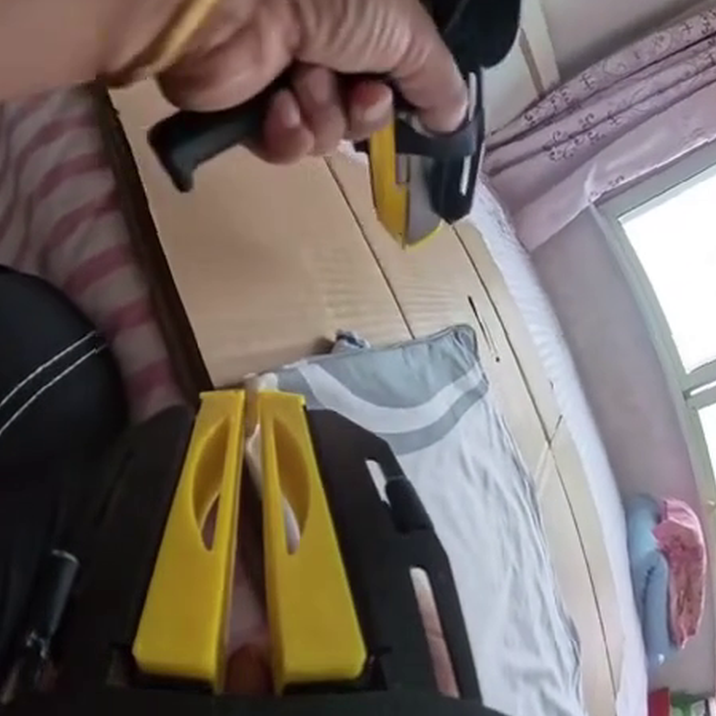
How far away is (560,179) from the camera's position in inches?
118.47

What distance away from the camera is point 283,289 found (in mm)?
433

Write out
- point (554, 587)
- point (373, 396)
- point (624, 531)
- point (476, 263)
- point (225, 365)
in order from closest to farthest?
point (225, 365) → point (373, 396) → point (554, 587) → point (476, 263) → point (624, 531)

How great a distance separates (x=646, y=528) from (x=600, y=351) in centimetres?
127.0

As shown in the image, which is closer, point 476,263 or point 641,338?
point 476,263

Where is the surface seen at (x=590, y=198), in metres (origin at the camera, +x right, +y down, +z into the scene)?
(1.680, -1.123, 2.975)

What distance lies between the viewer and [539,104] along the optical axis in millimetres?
2885

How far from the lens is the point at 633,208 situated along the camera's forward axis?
10.729 ft

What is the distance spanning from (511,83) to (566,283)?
141.3cm

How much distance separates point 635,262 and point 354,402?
3690mm

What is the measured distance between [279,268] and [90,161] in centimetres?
21.2

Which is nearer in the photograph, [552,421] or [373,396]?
[373,396]

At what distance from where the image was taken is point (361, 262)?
2.055ft

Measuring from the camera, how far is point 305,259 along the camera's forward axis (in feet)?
1.634

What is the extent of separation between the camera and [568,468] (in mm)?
1428

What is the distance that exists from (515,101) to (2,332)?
3401 mm

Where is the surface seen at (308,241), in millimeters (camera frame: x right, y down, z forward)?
(-54, -137, 524)

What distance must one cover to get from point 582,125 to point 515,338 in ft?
7.787

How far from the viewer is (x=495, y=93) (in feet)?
8.683

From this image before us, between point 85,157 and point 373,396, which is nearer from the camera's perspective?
point 85,157

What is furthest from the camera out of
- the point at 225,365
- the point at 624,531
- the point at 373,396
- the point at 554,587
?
the point at 624,531

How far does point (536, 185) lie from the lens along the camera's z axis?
3.093 metres

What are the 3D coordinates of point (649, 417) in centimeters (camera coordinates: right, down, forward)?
(223.3, 37.8, 310.9)
